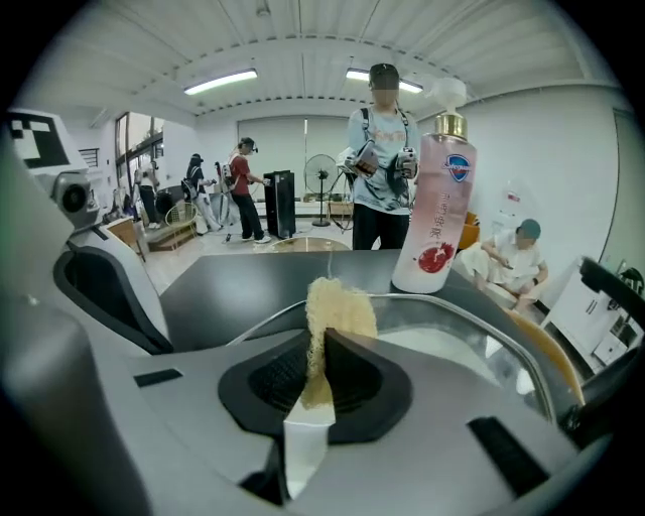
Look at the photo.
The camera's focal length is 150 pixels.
Estimate the camera's range to the spot at pixel (288,196). In centimetres, please. Leave out the unit.
216
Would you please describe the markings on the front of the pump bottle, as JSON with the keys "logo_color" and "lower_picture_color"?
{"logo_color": "blue", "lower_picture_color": "red"}
Depth-wise, how much farther is the spot at pixel (332,205) than the spot at pixel (437,334)? In centimetres, please. Leave out the unit.
354
What's the camera depth reading for the spot at pixel (300,147)? In centimetres, please. Leave out the unit.
334
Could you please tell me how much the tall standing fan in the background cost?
Sorry, the photo can't show its price.
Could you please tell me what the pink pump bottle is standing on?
The dark tabletop.
I need to know which is nearer the camera, the dark tabletop @ (233,278) or the spot at pixel (260,230).
dark tabletop @ (233,278)
